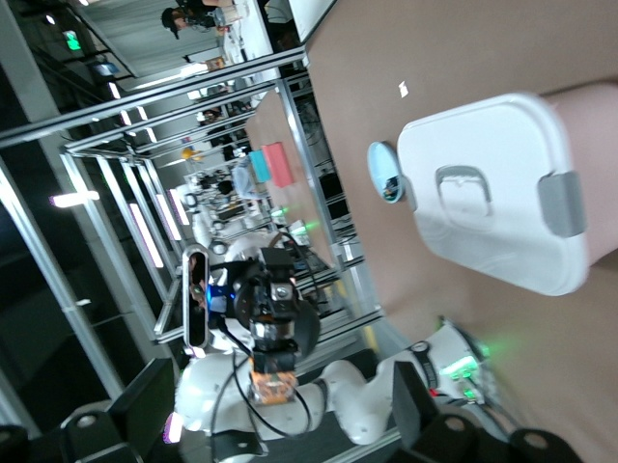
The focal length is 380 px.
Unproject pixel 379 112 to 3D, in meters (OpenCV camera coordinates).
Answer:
(0.186, -0.328, 1.012)

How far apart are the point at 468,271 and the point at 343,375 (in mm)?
427

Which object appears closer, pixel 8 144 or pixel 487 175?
pixel 487 175

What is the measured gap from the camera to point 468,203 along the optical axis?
1.665 feet

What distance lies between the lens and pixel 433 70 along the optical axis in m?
0.730

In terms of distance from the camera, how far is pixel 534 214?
0.401 meters

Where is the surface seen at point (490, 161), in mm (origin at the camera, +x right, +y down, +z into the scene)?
(208, -84, 434)

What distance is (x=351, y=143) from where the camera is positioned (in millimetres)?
1304

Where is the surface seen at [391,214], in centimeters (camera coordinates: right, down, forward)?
(25.5, -5.9, 119.1)

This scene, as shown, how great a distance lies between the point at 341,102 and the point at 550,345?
36.58 inches

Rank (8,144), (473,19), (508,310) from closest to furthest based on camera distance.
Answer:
(473,19) < (508,310) < (8,144)

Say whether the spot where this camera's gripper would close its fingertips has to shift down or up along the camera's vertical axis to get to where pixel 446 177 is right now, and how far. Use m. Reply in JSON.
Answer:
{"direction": "up", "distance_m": 0.139}

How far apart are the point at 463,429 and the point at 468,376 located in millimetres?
1042

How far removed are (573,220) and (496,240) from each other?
0.114 meters

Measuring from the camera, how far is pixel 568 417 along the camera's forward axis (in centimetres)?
72.1

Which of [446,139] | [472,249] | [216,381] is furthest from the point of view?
[216,381]

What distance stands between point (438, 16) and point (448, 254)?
423 mm

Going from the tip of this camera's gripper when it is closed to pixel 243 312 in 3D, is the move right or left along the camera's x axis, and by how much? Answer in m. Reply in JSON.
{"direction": "left", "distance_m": 0.083}

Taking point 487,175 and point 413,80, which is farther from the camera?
point 413,80

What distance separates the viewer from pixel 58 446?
100mm

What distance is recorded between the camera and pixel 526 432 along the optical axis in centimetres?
9.9

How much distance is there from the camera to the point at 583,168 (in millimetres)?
364

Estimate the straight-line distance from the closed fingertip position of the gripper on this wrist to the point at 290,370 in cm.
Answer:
38.5

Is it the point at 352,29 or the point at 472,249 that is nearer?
the point at 472,249

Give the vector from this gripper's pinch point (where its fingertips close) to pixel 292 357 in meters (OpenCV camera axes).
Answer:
(-0.016, 0.112, 0.350)

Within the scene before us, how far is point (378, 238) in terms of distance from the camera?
1400 millimetres

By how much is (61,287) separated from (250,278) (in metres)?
1.224
